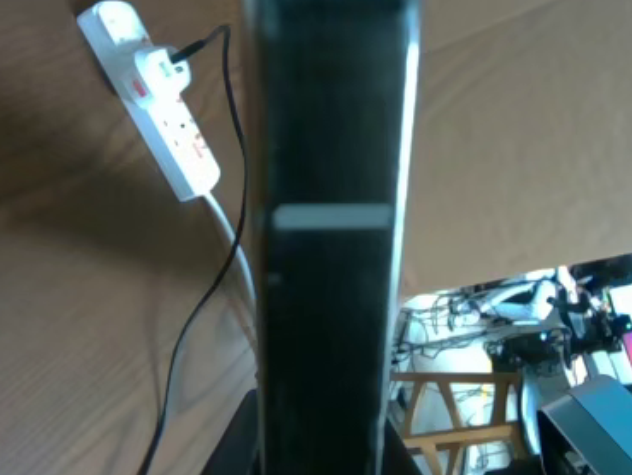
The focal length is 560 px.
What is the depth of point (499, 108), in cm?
85.1
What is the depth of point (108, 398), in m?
0.451
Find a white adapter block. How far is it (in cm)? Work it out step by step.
Pixel: (149, 79)
Opposite edges: (106, 0), (213, 185)
Span in pixels = √((213 − 106)² + (185 − 0)²) = 214 px
True span ≈ 20.4 cm
Distance = focal length × true span ÷ span in pixels = 560 × 20.4 ÷ 214 = 53.4 cm
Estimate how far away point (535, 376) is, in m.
2.213
